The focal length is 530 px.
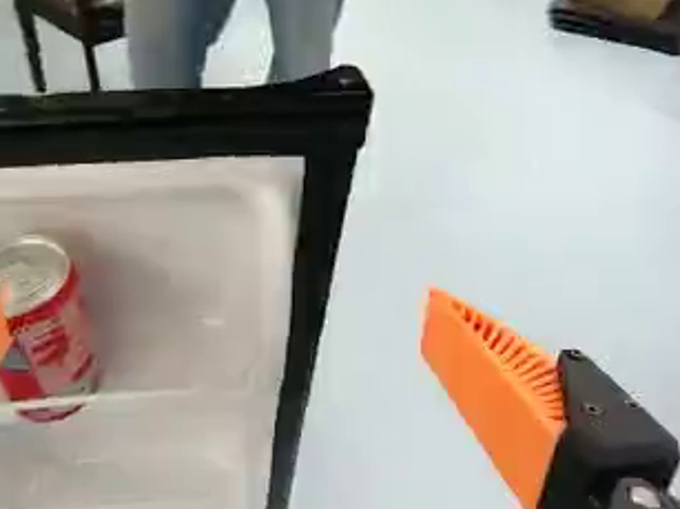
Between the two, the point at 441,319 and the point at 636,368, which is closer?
the point at 441,319

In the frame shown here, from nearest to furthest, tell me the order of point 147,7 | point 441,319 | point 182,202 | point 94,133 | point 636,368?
point 441,319, point 94,133, point 182,202, point 147,7, point 636,368

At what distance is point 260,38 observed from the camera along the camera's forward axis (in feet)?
6.891

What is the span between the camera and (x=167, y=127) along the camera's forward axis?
25.1 centimetres

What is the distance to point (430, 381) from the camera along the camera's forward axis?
1.130 metres

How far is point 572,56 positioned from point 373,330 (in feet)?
5.387

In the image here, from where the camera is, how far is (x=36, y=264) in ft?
0.878

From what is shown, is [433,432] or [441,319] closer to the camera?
[441,319]

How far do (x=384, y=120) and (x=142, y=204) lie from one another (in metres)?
1.560

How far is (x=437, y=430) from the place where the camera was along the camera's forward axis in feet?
3.498

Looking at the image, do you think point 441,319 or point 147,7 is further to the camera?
point 147,7

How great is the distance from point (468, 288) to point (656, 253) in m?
0.499

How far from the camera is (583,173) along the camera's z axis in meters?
1.675

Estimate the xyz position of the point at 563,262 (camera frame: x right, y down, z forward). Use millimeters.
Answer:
(515, 8, 1414)

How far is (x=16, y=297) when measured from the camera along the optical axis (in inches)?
10.07

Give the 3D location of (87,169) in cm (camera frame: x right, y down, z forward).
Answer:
(-12.8, -4.2, 24.9)

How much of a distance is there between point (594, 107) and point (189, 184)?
197.9 centimetres

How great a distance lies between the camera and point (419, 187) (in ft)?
5.073

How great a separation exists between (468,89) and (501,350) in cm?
195.2

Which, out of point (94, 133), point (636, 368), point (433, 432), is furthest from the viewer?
point (636, 368)

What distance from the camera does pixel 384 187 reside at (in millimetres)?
1529

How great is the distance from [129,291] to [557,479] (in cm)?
26.0

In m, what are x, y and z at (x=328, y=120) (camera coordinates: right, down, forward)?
(-0.006, -0.072, 0.281)
